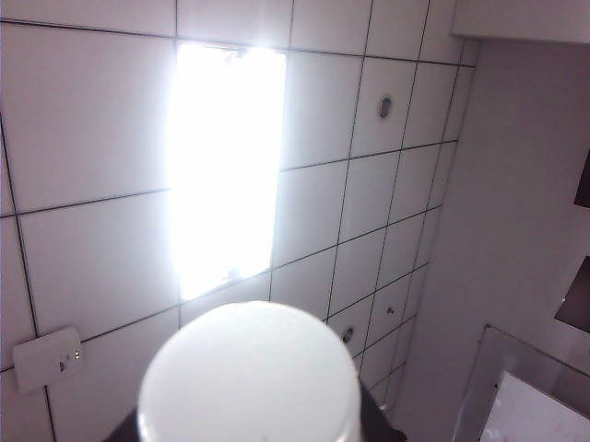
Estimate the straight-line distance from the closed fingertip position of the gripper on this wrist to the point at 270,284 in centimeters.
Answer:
235.7

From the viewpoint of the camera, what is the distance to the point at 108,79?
4.690 feet

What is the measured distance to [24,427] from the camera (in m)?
1.64

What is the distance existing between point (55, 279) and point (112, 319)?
31.2 cm

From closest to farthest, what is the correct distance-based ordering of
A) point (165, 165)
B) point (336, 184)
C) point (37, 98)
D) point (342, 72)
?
point (37, 98) → point (165, 165) → point (342, 72) → point (336, 184)

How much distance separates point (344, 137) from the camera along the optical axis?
2450 millimetres

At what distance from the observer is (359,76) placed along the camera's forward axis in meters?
2.36

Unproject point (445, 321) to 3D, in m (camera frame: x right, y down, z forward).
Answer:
(1.302, 0.918, 3.772)

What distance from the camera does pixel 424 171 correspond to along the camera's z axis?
3.23 m

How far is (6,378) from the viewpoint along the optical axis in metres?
1.53

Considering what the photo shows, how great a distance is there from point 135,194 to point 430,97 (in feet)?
7.04

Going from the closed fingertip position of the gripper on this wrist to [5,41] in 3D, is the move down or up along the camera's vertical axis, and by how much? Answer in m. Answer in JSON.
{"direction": "up", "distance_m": 0.548}

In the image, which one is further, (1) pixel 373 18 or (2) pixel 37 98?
(1) pixel 373 18

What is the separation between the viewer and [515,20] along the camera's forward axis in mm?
2608

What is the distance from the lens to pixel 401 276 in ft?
11.66

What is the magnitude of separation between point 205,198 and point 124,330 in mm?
665

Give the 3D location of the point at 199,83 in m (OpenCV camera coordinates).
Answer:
(-0.400, -0.541, 1.667)

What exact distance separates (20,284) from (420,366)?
11.698 ft

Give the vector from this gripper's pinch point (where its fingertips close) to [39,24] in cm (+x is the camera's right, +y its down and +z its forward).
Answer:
(-76.5, -61.6, 114.6)

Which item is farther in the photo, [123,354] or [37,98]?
[123,354]

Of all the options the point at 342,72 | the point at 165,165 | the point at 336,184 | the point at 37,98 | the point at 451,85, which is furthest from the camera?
the point at 451,85

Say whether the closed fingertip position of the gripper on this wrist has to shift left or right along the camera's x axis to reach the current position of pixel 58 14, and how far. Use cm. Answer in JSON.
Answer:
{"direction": "left", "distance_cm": 71.9}

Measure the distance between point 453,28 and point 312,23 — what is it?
139.8 cm

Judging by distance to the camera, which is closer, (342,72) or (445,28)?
(342,72)

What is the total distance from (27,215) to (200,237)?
0.70 meters

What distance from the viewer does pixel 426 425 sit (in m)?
4.12

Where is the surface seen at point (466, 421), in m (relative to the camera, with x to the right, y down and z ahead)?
(1.483, 1.800, 3.755)
